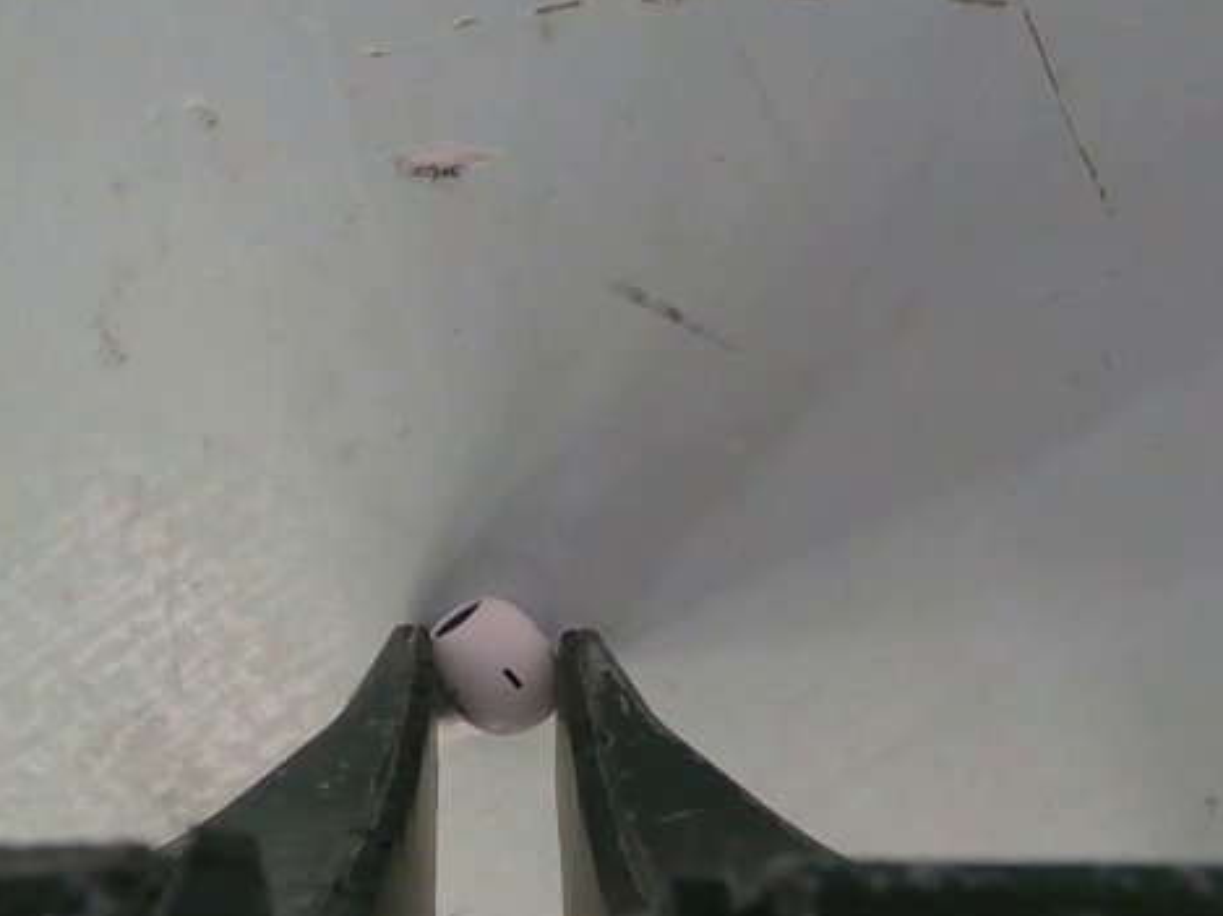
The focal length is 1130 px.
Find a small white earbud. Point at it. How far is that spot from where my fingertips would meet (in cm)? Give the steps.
Where the fingertips would meet: pixel (499, 653), depth ≈ 14.9 cm
Small white earbud: pixel (496, 664), depth ≈ 14.3 cm
Forward = object depth - fingertip depth = 14.3 - 14.9 = -0.6 cm
Right of the fingertips ≈ 0.0 cm
Down from the fingertips ≈ 0.1 cm
Straight-line distance = √(forward² + right² + down²) = √((-0.6)² + 0.0² + 0.1²) = 0.6 cm
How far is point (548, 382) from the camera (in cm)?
13.7
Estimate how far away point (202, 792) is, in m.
0.160
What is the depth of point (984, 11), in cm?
12.2
